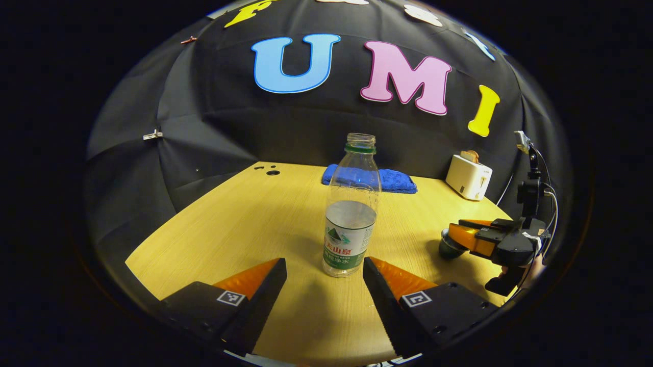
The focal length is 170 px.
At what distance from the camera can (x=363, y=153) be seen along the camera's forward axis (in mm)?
144

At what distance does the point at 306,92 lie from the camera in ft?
1.54

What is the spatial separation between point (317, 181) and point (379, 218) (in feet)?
0.86

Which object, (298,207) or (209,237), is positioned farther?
(298,207)

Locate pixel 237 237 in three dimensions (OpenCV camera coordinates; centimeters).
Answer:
(-17.7, 11.4, 27.8)

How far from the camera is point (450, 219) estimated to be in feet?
1.23

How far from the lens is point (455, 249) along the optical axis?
0.21 meters

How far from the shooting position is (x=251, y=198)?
42.0 centimetres

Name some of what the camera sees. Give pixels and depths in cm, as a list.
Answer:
- table (240,219): 33.2 cm

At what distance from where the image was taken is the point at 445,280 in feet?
0.63

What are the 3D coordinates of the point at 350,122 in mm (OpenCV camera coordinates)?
(86, -263, 541)

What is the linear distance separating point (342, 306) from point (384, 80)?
2.210 feet

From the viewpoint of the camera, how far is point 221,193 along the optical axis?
0.42 metres

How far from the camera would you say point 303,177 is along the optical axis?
574 mm

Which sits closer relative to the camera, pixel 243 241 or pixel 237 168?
pixel 243 241

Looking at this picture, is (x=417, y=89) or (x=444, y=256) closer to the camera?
(x=444, y=256)

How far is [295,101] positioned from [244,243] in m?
0.52

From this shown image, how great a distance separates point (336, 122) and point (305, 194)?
12.42 inches
